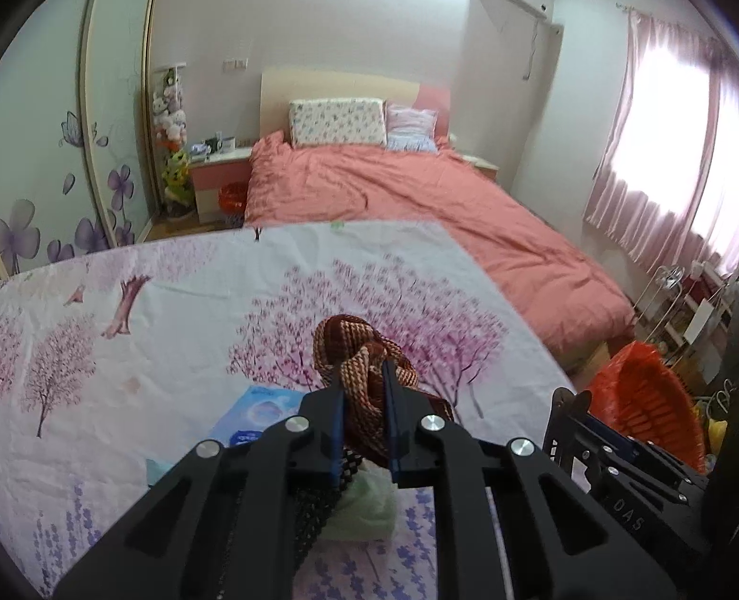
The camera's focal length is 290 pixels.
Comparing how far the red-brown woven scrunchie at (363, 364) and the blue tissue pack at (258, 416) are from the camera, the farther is the blue tissue pack.
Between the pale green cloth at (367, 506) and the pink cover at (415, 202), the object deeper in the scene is the pink cover.
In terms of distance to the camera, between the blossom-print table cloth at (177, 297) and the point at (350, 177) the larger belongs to the point at (350, 177).
